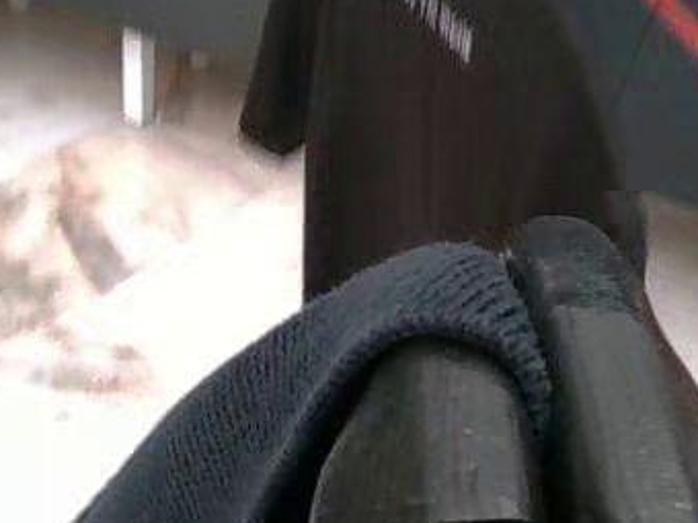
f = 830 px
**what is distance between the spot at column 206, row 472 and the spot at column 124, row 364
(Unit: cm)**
Approximately 102.9 cm

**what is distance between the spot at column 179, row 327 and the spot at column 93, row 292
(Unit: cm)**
Approximately 13.3 cm

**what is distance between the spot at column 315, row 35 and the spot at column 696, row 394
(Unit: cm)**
Approximately 53.5 cm

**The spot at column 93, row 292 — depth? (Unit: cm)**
Approximately 116.7 cm

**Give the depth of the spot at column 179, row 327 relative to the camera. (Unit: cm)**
Approximately 114.0 cm

